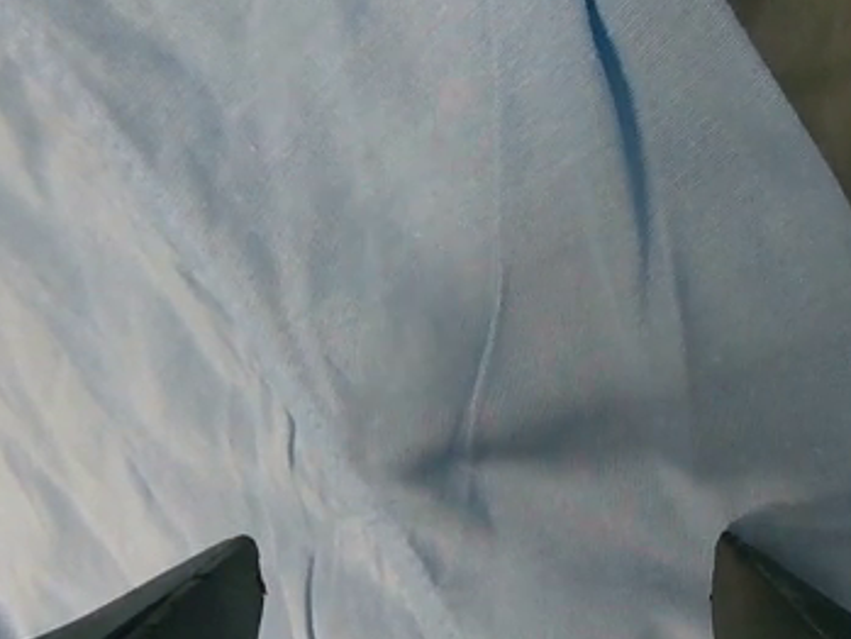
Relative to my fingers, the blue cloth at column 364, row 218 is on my left.
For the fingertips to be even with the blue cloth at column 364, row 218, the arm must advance 0.048 m.
